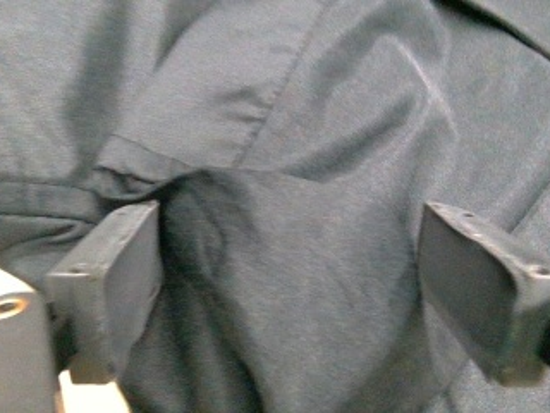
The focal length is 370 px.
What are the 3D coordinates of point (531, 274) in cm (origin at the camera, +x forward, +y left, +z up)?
(6.5, -4.4, -1.2)

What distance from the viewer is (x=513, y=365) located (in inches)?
2.71

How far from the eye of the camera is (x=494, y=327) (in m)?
0.07

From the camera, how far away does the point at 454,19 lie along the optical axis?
0.18 m

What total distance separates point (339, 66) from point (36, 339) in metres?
0.13

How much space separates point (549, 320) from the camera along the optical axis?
6.6cm

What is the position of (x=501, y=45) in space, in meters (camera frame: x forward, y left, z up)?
(0.181, -0.107, 0.076)

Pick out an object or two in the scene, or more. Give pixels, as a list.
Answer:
- sleeve cuff (177, 162)

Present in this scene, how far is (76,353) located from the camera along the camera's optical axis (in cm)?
6.4

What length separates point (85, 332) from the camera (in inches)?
2.50

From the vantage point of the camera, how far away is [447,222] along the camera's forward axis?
0.09 m

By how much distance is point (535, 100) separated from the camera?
17.6 centimetres
